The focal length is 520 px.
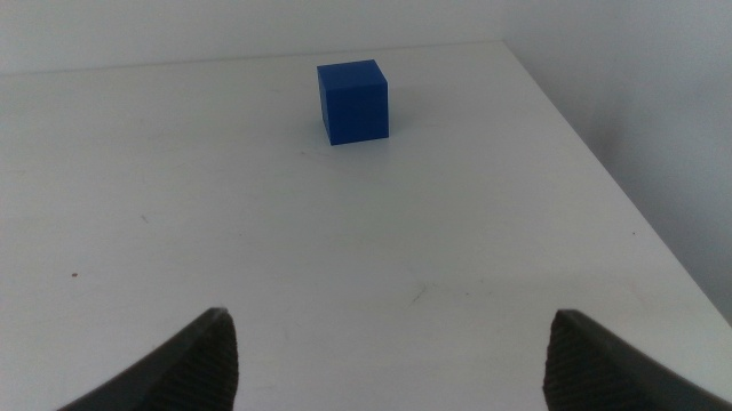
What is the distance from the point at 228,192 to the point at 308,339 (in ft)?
0.530

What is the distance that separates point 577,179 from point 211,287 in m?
0.272

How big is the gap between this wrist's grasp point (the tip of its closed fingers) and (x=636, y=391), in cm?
5.1

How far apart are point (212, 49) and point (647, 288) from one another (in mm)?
517

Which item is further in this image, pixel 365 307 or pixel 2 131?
pixel 2 131

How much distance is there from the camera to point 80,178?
0.420 meters

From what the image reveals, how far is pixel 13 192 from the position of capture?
16.06 inches

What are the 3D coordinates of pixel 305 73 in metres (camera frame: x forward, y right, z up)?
(0.579, -0.067, 0.146)

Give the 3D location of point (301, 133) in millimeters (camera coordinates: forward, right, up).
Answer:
(469, -59, 65)

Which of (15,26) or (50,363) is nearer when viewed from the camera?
(50,363)

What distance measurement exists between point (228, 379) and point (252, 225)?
259 millimetres

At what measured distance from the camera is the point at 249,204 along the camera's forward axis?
1.259 ft

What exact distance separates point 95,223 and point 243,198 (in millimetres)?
104

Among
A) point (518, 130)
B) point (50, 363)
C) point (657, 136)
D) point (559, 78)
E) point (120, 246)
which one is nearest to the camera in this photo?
point (50, 363)

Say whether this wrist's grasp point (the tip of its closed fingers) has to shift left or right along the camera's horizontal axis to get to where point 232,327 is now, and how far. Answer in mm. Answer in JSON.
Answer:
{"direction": "left", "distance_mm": 36}

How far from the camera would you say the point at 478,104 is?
0.498 meters

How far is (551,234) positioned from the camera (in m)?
0.340

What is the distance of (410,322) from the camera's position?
0.943ft

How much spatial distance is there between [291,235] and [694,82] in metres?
0.420

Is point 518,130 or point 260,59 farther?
point 260,59

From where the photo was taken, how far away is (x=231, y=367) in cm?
11.3

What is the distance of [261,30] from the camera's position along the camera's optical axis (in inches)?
23.66

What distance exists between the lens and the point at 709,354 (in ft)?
0.847

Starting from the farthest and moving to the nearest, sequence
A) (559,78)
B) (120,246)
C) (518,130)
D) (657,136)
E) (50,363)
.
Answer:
1. (559,78)
2. (657,136)
3. (518,130)
4. (120,246)
5. (50,363)

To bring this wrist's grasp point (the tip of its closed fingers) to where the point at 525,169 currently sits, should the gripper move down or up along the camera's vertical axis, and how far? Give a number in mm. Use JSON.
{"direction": "up", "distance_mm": 59}

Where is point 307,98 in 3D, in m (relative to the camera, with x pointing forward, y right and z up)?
(0.527, -0.060, 0.108)

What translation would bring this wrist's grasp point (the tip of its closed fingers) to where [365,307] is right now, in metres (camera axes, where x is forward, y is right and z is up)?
(0.179, -0.007, -0.028)
